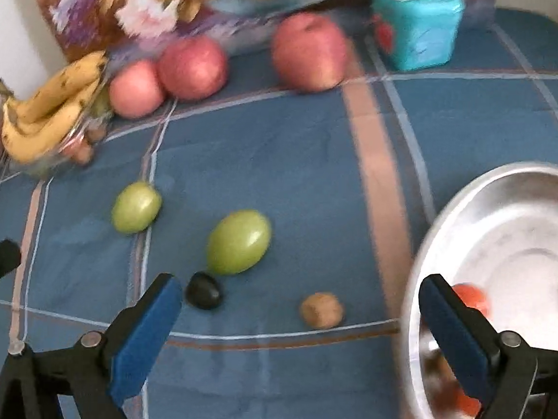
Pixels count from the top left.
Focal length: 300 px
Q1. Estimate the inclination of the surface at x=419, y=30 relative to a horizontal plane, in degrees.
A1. About 89°

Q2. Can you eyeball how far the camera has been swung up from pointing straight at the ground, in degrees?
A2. About 27°

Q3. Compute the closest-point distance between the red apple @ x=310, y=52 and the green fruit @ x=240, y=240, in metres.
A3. About 0.132 m

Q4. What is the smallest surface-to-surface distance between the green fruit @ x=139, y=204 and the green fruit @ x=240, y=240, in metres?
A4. About 0.073 m

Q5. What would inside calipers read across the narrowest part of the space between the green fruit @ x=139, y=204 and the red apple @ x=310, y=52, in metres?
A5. About 0.154 m

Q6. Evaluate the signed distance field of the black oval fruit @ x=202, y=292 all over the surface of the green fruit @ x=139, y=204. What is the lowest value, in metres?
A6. About 0.073 m

